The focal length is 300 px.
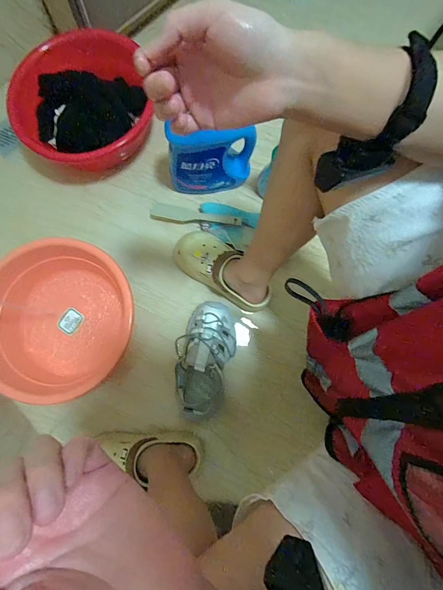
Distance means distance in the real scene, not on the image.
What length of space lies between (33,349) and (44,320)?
2.88 inches

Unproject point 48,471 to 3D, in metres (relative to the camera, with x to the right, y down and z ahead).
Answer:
(-0.081, 0.082, 0.131)

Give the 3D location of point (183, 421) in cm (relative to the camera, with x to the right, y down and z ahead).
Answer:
(-9.0, 27.7, 65.7)

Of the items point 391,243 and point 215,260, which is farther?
point 215,260

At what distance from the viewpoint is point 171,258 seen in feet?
2.443

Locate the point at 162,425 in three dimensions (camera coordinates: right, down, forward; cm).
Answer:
(-13.4, 28.3, 64.6)

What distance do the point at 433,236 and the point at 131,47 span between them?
76.6cm

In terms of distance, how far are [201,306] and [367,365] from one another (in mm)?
390

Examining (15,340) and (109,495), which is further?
(15,340)

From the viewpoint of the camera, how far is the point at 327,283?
0.729 m

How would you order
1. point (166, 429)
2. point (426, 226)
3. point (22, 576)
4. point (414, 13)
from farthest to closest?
1. point (414, 13)
2. point (166, 429)
3. point (426, 226)
4. point (22, 576)

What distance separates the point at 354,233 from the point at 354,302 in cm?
10.3

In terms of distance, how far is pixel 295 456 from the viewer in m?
0.657

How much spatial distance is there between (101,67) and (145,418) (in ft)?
2.765

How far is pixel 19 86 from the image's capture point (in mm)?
632

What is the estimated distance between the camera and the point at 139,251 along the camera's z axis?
731mm

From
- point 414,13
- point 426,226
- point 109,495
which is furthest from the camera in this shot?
point 414,13

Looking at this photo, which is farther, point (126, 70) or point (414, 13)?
point (414, 13)

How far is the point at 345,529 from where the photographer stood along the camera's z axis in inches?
12.35

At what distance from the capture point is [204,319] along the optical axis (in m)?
0.653

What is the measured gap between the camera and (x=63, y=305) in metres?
0.688

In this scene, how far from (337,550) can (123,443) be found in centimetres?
44.1

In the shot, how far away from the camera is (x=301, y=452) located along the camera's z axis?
658 millimetres
